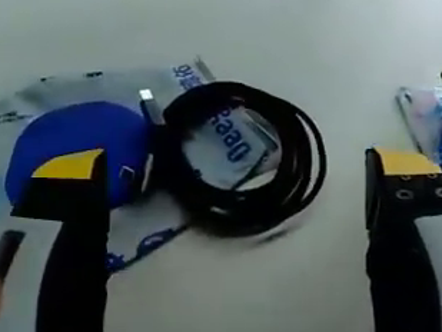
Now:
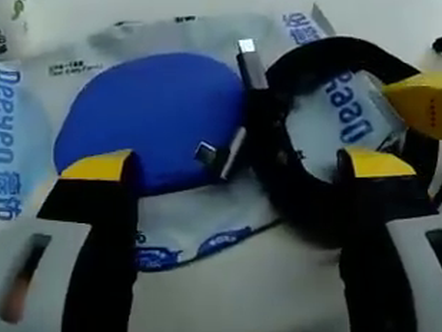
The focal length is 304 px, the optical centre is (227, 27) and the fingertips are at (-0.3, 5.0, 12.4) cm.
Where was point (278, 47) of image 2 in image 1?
[170, 94]
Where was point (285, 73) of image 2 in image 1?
[178, 112]
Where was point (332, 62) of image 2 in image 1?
[214, 101]
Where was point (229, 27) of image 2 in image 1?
[130, 80]
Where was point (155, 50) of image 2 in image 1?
[74, 101]
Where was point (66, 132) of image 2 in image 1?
[13, 170]
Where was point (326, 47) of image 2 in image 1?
[208, 91]
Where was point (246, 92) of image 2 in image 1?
[149, 128]
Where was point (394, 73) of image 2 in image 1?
[265, 106]
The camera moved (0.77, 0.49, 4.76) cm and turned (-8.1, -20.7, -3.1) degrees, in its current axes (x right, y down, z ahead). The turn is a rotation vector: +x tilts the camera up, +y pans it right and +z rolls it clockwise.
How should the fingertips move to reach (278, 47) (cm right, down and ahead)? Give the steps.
Match in image 1: (170, 94)
Lens distortion: small
Corrected for the turn = (170, 94) rotated by (8.1, 20.7, 3.1) degrees = (279, 49)
Disparity in y = 49 - 47 = 2 px, too small to triangulate
Depth ≈ 16.8 cm
Right of the camera = (x - centre x) × depth / focal length = (278 - 227) × 16.8 / 304 = 2.8 cm
Down from the camera = (y - centre y) × depth / focal length = (47 - 27) × 16.8 / 304 = 1.1 cm
From the fingertips = (right, down, depth) - fingertips = (2.8, 1.1, 16.8) - (-0.3, 5.0, 12.4) = (3.1, -3.9, 4.4) cm
Between the fingers? no
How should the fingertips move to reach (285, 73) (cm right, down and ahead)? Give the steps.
Match in image 1: (178, 112)
Lens distortion: small
Corrected for the turn = (178, 112) rotated by (8.1, 20.7, 3.1) degrees = (286, 67)
Disparity in y = 67 - 73 = -6 px, too small to triangulate
Depth ≈ 14.8 cm
Right of the camera = (x - centre x) × depth / focal length = (285 - 227) × 14.8 / 304 = 2.8 cm
Down from the camera = (y - centre y) × depth / focal length = (73 - 27) × 14.8 / 304 = 2.2 cm
From the fingertips = (right, down, depth) - fingertips = (2.8, 2.2, 14.8) - (-0.3, 5.0, 12.4) = (3.1, -2.8, 2.4) cm
Between the fingers? no
